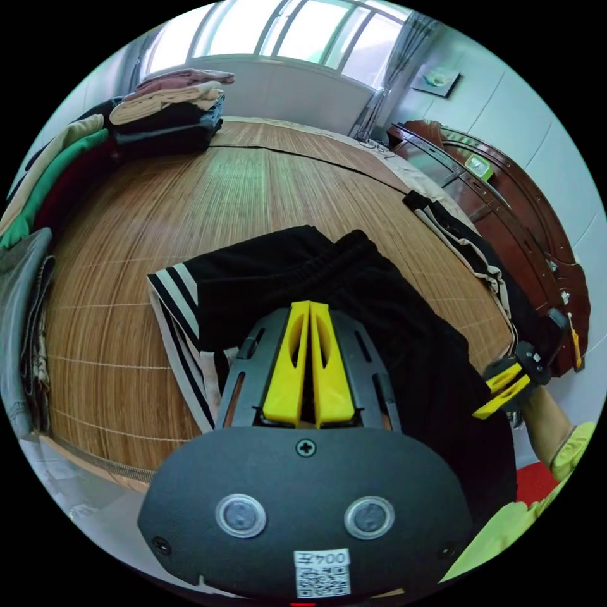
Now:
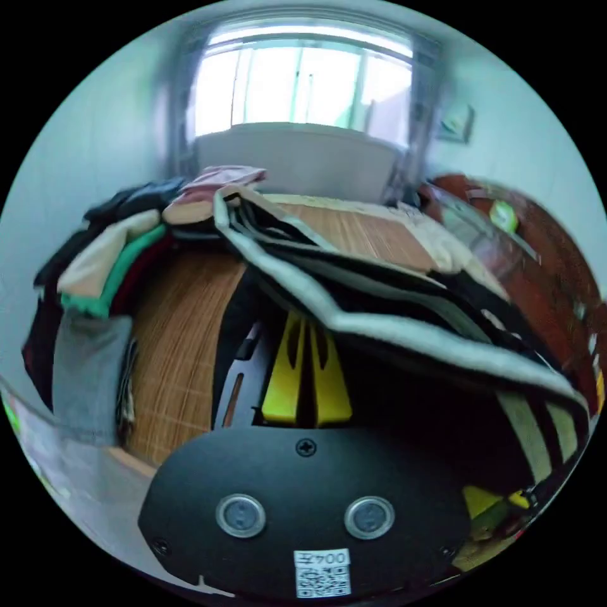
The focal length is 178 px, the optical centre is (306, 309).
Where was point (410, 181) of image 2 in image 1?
[380, 122]
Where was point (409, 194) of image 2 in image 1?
[378, 133]
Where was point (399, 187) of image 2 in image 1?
[368, 126]
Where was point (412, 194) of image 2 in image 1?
[381, 133]
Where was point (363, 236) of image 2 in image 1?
[337, 152]
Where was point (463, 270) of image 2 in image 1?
[437, 203]
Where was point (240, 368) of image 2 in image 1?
on the gripper
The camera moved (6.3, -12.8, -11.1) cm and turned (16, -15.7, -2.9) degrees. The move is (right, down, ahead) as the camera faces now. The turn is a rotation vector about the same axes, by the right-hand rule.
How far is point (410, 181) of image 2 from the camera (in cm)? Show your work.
Same point in image 1: (380, 122)
Lens distortion: too large to triangulate
Estimated depth ≈ 141.1 cm
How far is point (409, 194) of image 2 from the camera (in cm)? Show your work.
Same point in image 1: (378, 133)
Lens distortion: too large to triangulate
Estimated depth ≈ 150.5 cm
